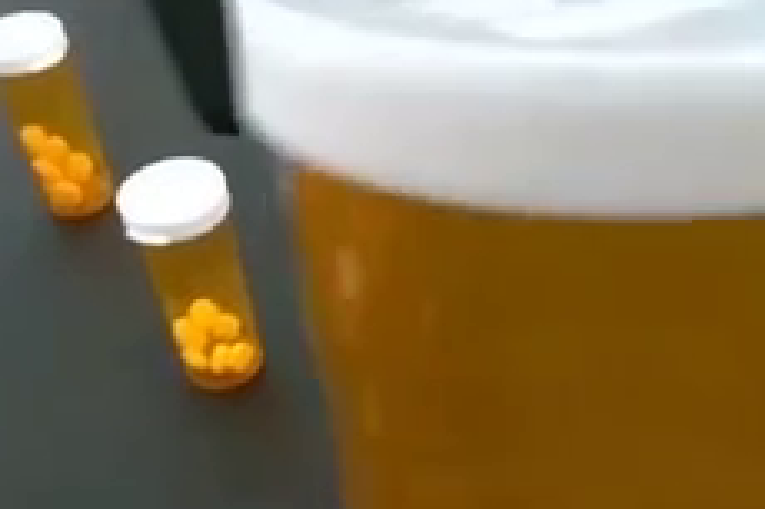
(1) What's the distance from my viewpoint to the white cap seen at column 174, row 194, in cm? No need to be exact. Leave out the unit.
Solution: 27
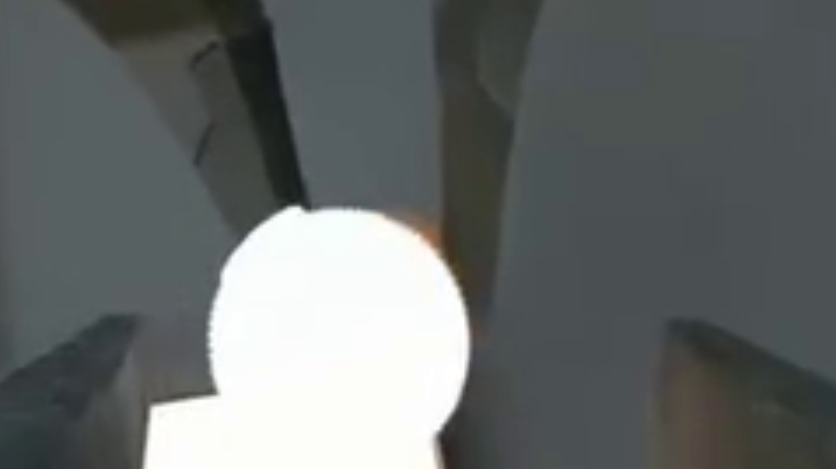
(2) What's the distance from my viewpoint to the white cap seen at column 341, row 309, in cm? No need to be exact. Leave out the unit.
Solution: 11
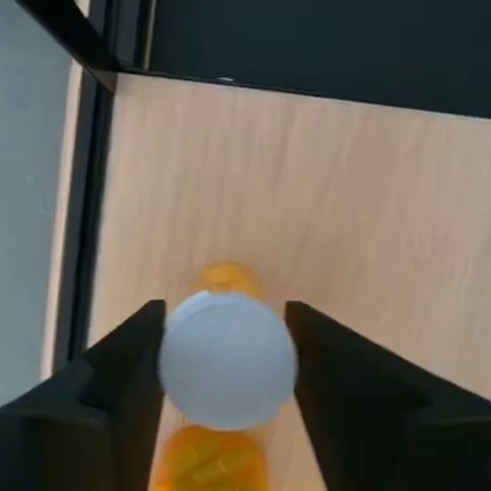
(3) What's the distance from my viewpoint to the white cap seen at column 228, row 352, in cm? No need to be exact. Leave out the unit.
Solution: 8
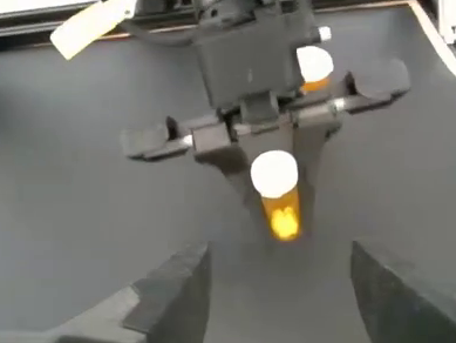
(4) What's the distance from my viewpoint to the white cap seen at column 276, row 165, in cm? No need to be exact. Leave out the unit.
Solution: 22
